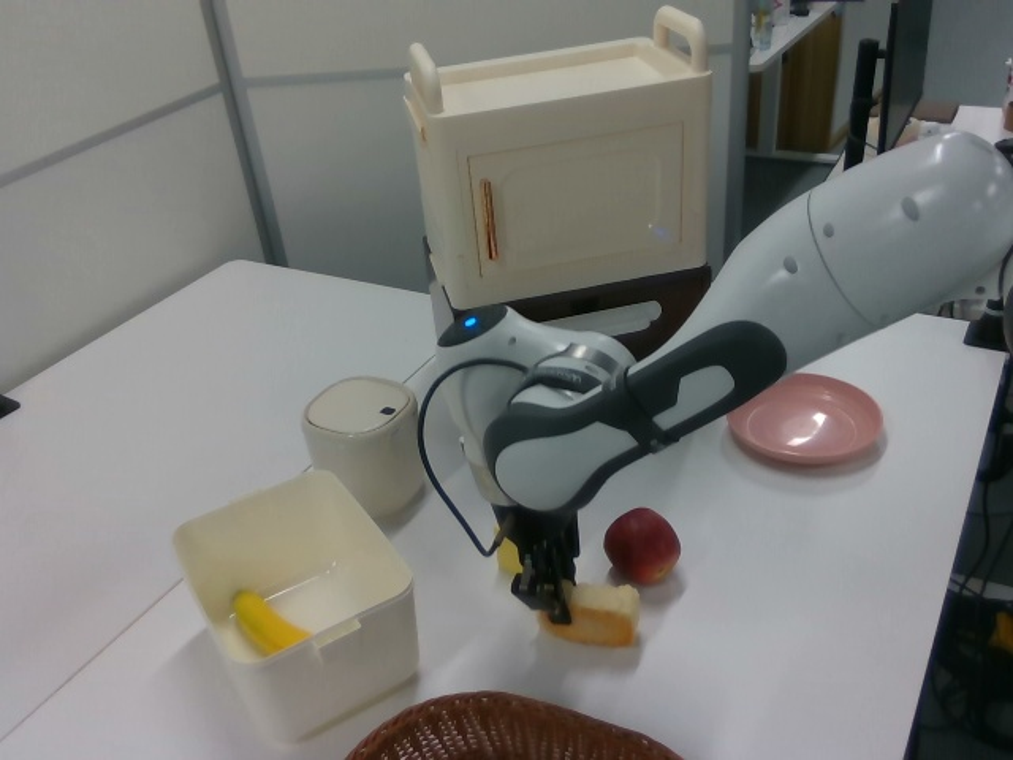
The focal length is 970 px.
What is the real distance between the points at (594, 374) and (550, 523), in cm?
19.6
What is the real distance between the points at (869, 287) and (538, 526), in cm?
40.5
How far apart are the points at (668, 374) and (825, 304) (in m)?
0.114
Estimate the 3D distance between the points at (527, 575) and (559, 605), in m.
0.077
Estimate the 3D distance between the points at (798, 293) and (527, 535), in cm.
38.6
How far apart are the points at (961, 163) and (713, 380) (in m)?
0.205
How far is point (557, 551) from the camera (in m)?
0.955
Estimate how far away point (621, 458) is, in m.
0.719
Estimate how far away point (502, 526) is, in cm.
93.3
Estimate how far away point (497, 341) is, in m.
0.817
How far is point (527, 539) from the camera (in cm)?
92.4
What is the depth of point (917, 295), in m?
0.629
